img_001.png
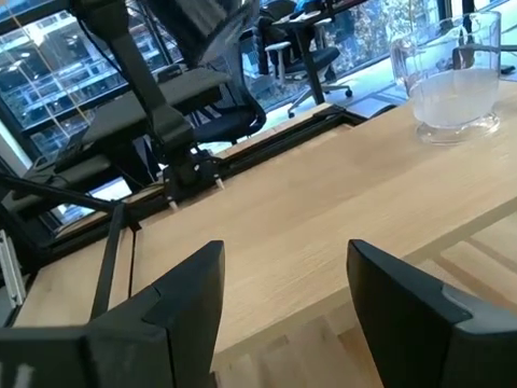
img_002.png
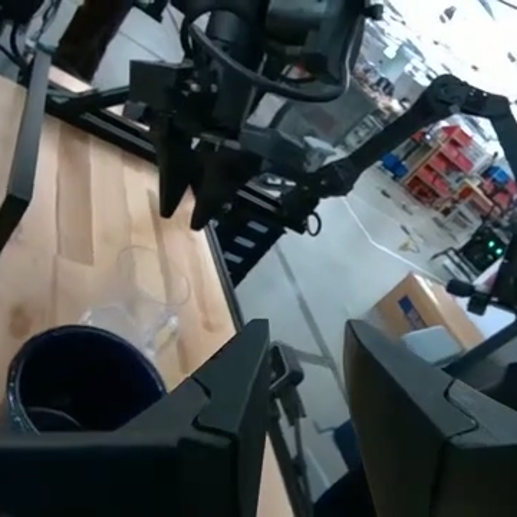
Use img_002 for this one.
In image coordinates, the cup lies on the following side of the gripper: left.
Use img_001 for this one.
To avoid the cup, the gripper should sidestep left.
